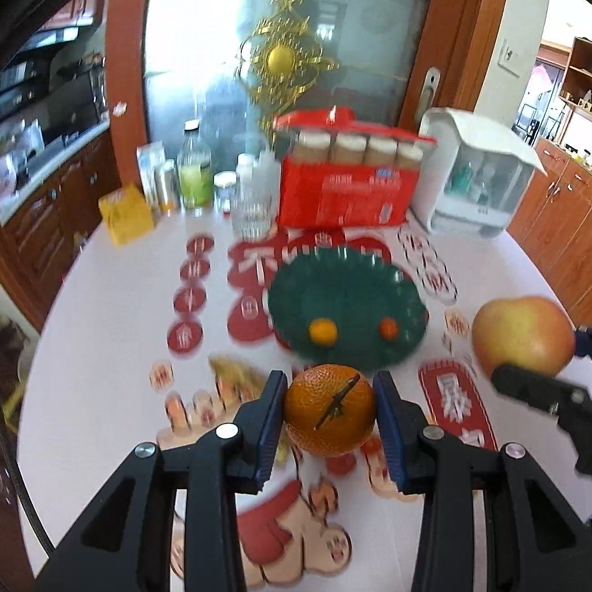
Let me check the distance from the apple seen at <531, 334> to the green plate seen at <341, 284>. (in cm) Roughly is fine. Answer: About 36 cm.
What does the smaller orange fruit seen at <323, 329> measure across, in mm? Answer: 38 mm or so.
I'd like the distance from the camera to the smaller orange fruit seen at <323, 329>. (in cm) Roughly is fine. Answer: About 37 cm.
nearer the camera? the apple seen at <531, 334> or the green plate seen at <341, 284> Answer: The apple is closest.
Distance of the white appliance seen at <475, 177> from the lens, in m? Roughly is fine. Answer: Roughly 0.51 m from the viewpoint.
